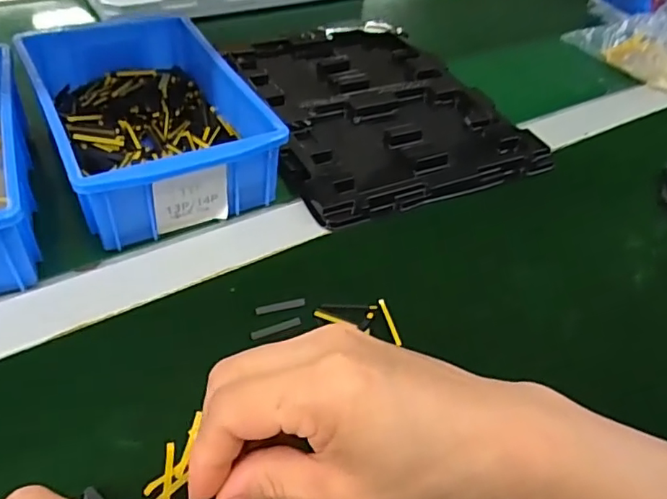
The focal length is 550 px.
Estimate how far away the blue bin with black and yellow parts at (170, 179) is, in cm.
40.8
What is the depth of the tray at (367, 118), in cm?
50.3
